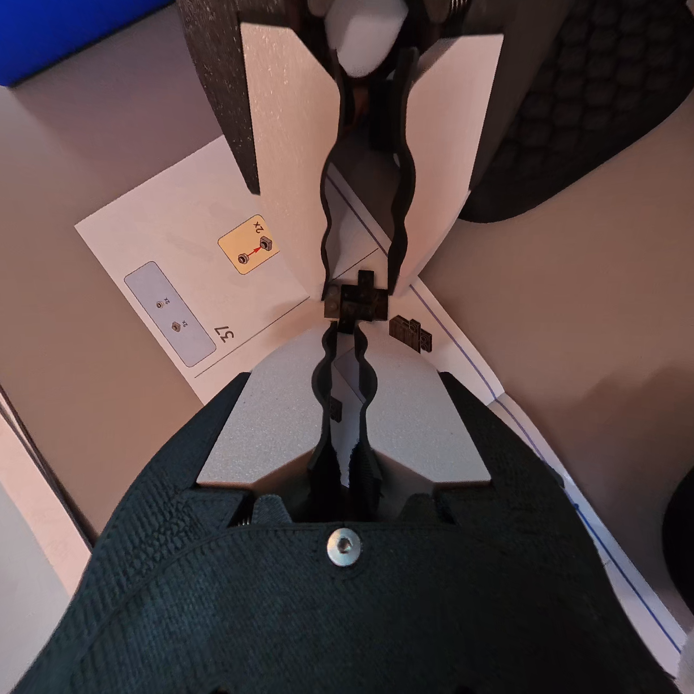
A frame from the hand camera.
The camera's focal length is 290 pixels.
Check which of pixel 111,492 and pixel 142,488 is farther from the camera. Tell me briefly.
Looks like pixel 111,492.
In this picture, how far from the camera is pixel 276,410? Answer in a sentence.
I'd estimate 8.1 cm.
Pixel 126,276 — depth? Answer in a sentence.
Its depth is about 14.5 cm.
How far does pixel 531,166 lie from the point of view of this shot? Answer in a sentence.
The camera is 14.5 cm from pixel 531,166.
What's the depth to pixel 56,291? Tell me briefly.
Around 14.1 cm.
